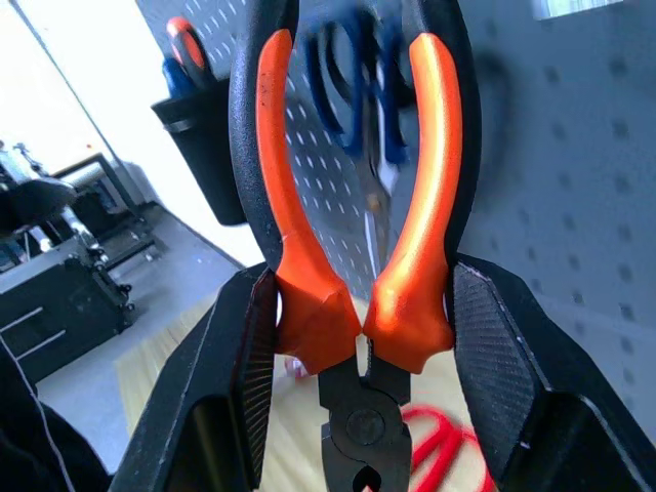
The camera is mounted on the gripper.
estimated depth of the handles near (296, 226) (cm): 8.7
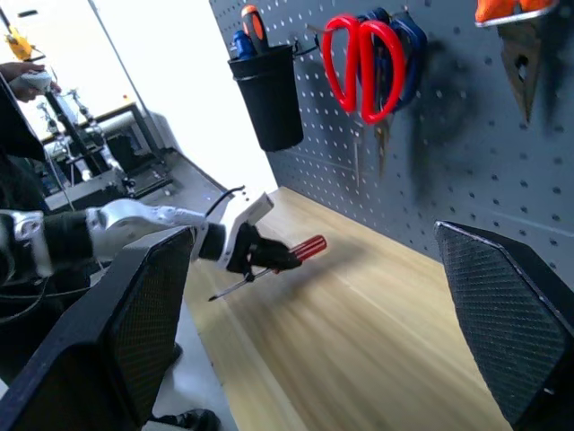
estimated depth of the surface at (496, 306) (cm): 7.5
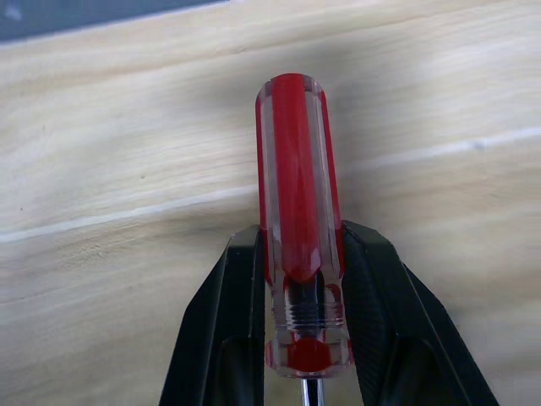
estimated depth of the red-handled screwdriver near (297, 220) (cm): 8.9
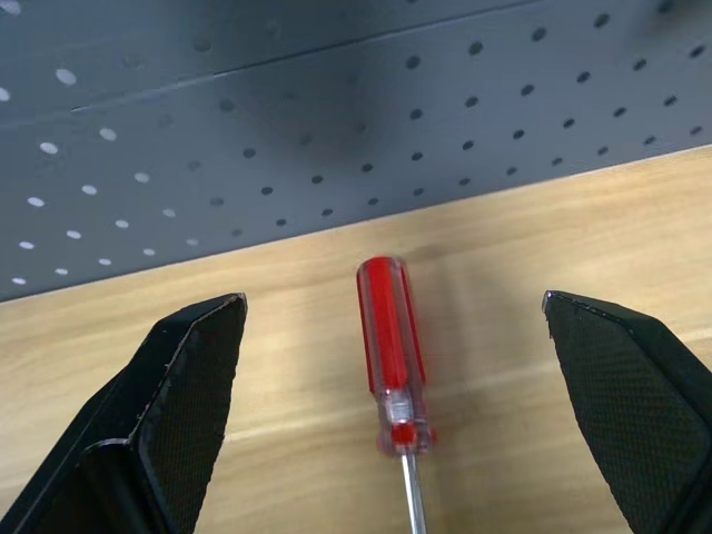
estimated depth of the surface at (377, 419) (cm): 18.8
